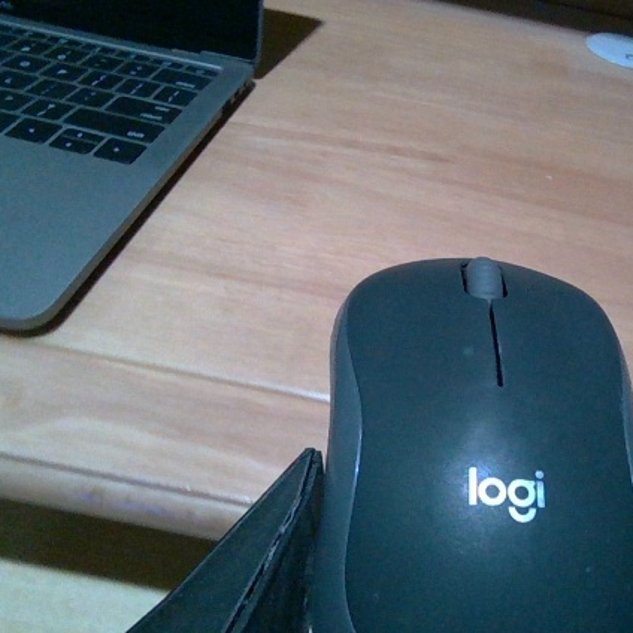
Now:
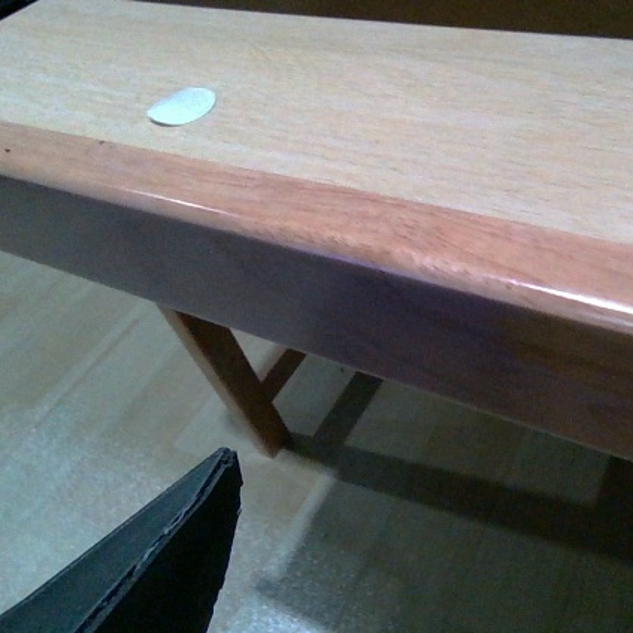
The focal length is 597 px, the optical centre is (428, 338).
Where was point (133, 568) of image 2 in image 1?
on the gripper
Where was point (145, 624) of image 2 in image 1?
on the gripper
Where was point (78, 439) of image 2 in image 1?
out of view
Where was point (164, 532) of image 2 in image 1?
on the gripper
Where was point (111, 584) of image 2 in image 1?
on the gripper
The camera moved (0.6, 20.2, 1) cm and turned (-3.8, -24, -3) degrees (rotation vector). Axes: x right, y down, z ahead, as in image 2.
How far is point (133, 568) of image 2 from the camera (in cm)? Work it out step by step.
Match in image 1: it moves with the camera, so can't triangulate
Estimated depth ≈ 7.0 cm
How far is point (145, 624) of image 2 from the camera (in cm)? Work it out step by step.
Match in image 1: it moves with the camera, so can't triangulate
Estimated depth ≈ 7.2 cm
